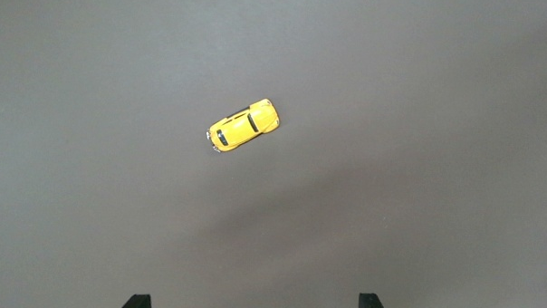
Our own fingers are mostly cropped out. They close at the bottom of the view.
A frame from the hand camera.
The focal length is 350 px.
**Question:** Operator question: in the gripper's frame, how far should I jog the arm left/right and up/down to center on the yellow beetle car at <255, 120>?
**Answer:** Go 23 millimetres to the left and 100 millimetres up.

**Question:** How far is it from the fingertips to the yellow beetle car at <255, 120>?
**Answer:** My estimate: 376 millimetres.

